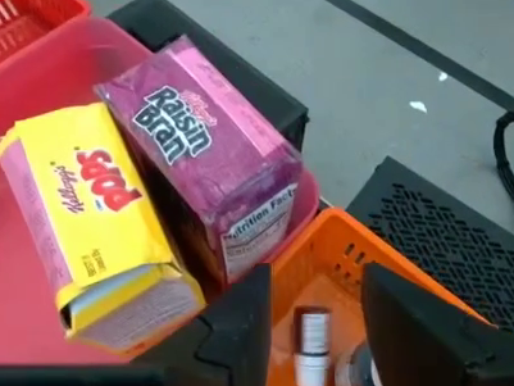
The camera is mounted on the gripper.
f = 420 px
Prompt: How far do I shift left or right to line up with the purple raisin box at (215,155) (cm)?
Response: left 3.0 centimetres

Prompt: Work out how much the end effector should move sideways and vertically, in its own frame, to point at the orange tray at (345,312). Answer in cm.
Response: right 3.0 centimetres and down 8.4 centimetres

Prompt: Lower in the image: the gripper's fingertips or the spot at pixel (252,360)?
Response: the spot at pixel (252,360)

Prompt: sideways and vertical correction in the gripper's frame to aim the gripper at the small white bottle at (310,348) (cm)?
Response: right 0.7 centimetres and down 8.2 centimetres

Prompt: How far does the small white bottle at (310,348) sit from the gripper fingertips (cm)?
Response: 11.0 centimetres

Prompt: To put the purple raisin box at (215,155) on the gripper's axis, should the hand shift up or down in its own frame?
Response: up

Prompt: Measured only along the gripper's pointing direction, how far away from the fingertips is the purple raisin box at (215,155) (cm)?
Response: 4.0 centimetres

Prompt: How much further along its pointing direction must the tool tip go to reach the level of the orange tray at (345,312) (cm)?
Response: 10.8 centimetres

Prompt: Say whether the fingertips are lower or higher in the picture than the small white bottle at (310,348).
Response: higher

